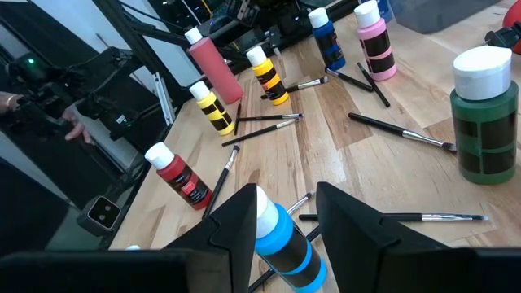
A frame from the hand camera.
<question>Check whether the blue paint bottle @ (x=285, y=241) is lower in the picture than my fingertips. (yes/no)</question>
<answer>Yes.</answer>
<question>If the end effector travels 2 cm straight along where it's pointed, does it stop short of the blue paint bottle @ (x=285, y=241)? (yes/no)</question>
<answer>Yes.</answer>
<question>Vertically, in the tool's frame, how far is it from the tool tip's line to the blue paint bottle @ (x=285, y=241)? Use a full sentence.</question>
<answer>In the tool frame, the up-or-down offset from the tool line to the blue paint bottle @ (x=285, y=241) is 6.0 cm down.</answer>
